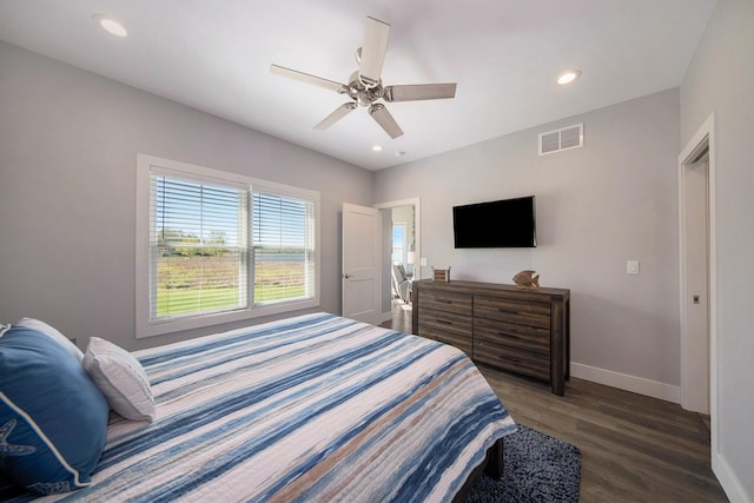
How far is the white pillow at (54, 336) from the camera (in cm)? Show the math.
Edges: (20, 319), (84, 356)
Physical size ≈ 29.1 cm
Size in pixels = √((84 - 20)² + (356 - 319)²) = 74 px
Focal length ≈ 260 px
Distance from the camera = focal length × physical size / size in pixels = 260 × 29.1 / 74 = 102.2 cm
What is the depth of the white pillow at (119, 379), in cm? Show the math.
Edges: (93, 336), (149, 421)
Physical size ≈ 35.9 cm
Size in pixels = √((149 - 93)² + (421 - 336)²) = 102 px
Distance from the camera = focal length × physical size / size in pixels = 260 × 35.9 / 102 = 91.5 cm
